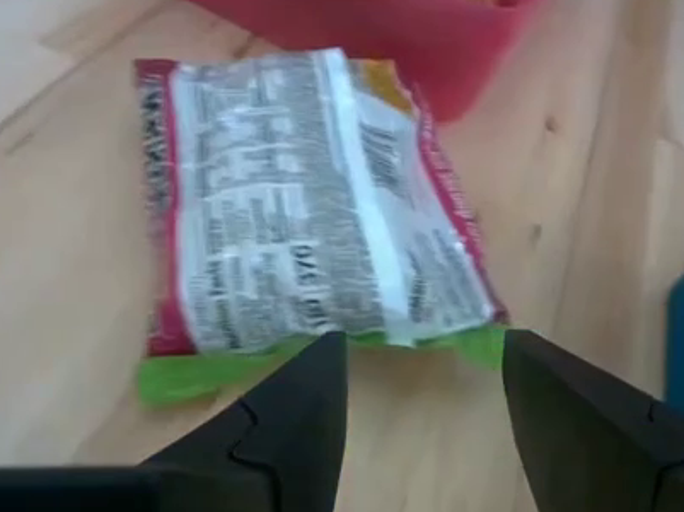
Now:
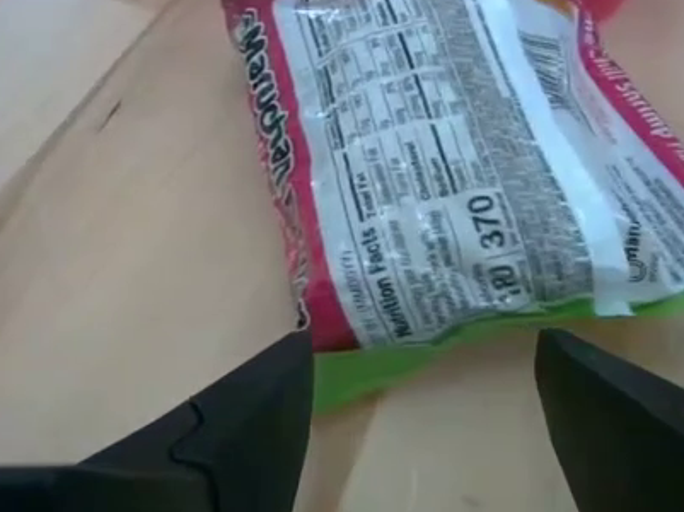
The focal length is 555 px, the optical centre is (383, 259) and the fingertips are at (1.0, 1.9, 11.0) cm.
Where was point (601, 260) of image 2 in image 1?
[388, 302]
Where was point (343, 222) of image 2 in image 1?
[197, 254]
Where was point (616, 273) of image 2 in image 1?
[398, 314]
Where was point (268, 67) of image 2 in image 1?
[161, 125]
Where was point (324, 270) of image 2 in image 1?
[176, 290]
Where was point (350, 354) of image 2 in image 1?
[190, 358]
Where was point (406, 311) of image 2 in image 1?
[237, 328]
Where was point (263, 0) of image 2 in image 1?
[166, 70]
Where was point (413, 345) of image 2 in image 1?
[240, 356]
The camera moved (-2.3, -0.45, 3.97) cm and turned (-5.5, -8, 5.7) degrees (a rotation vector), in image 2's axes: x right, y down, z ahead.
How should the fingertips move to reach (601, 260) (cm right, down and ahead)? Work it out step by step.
Same point in image 1: (388, 302)
Lens distortion: small
Corrected for the turn = (388, 302) rotated by (5.5, 8, -5.7) degrees = (468, 244)
Shift in x = 468 − 601 = -133 px
Pixels from centre = 468 − 383 = 85 px
Depth = (focal length × move right − pixels from centre × move ahead) ÷ shift = (555 × (-2.3) − 85 × 3.97) ÷ (-133) = (-1276.5 − 337.45) ÷ (-133) = -1613.95 ÷ (-133) = 12.1 cm
Right of the camera = (x − centre x) × depth ÷ focal length = (601 − 383) × 12.1 ÷ 555 = 4.8 cm
Down from the camera = (y − centre y) × depth ÷ focal length = (260 − 259) × 12.1 ÷ 555 = 0.0 cm
Offset = (right, down, depth) − fingertips = (4.8, 0.0, 12.1) − (1.0, 1.9, 11.0) = (3.8, -1.9, 1.1) cm
Between the fingers? no
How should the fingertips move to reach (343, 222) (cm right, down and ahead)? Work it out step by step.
Same point in image 1: (197, 254)
Lens distortion: small
Corrected for the turn = (197, 254) rotated by (5.5, 8, -5.7) degrees = (277, 216)
Shift in x = 277 − 343 = -66 px
Pixels from centre = 277 − 383 = -106 px
Depth = (focal length × move right − pixels from centre × move ahead) ÷ shift = (555 × (-2.3) − (-106) × 3.97) ÷ (-66) = (-1276.5 − (-420.82)) ÷ (-66) = -855.68 ÷ (-66) = 13.0 cm
Right of the camera = (x − centre x) × depth ÷ focal length = (343 − 383) × 13.0 ÷ 555 = -0.9 cm
Down from the camera = (y − centre y) × depth ÷ focal length = (222 − 259) × 13.0 ÷ 555 = -0.9 cm
Offset = (right, down, depth) − fingertips = (-0.9, -0.9, 13.0) − (1.0, 1.9, 11.0) = (-1.9, -2.8, 2.0) cm
Between the fingers? no
